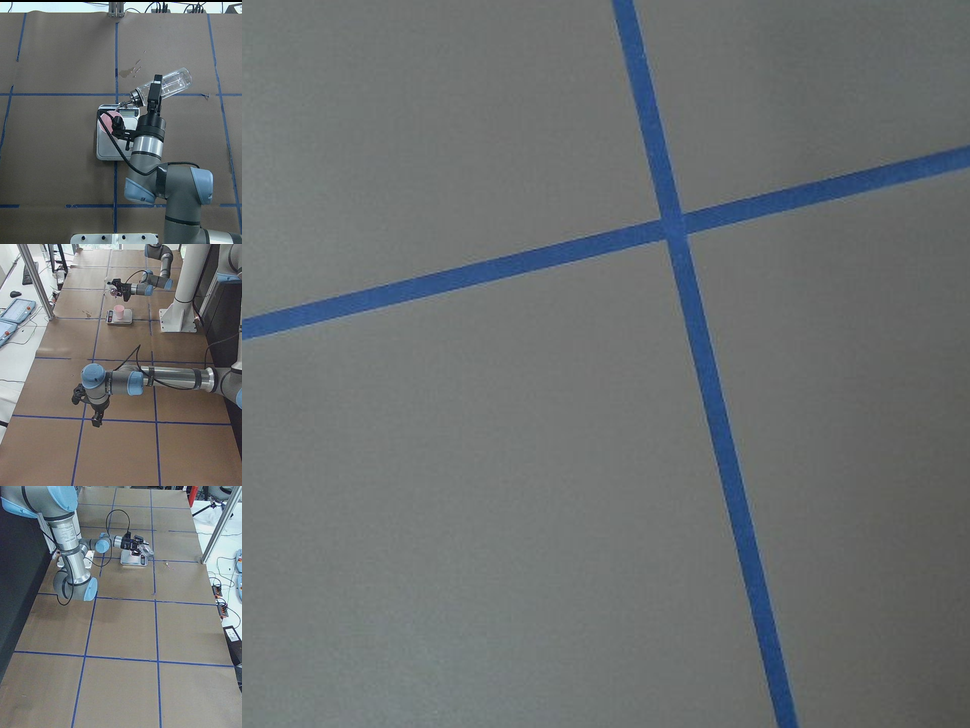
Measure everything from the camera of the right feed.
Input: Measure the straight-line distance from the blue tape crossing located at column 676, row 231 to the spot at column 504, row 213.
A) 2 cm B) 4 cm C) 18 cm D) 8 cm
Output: D
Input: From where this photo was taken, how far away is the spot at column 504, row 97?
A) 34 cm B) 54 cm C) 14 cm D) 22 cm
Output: A
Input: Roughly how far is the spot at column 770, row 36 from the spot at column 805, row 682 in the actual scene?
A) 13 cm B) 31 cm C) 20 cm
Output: B
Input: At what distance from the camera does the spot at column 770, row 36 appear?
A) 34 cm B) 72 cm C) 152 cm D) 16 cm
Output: A
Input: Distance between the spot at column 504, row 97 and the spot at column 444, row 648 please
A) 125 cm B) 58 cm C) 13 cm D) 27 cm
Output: D
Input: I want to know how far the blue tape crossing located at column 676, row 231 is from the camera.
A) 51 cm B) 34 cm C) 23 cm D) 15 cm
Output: B
